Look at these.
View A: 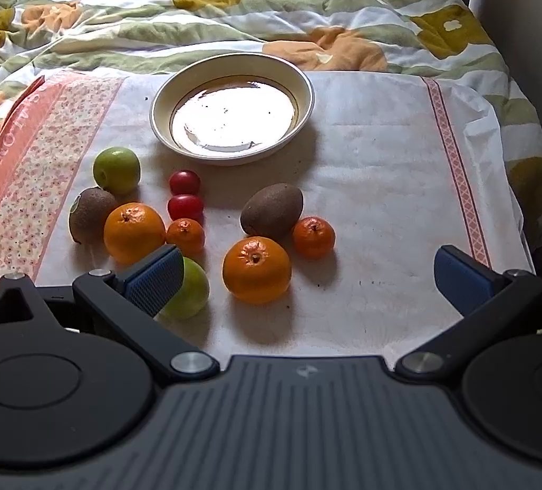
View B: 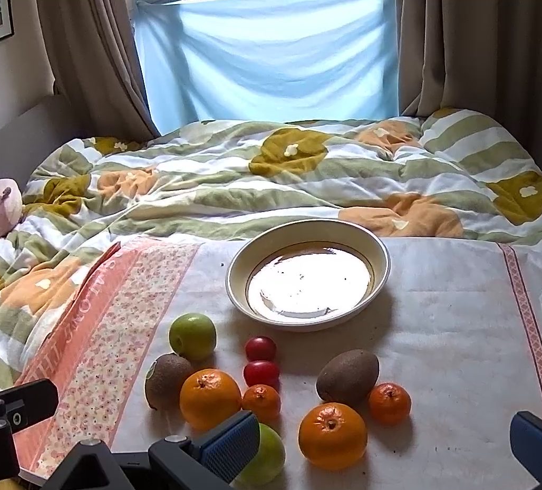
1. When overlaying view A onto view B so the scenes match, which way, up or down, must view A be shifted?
Down
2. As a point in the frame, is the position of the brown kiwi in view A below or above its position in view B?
Above
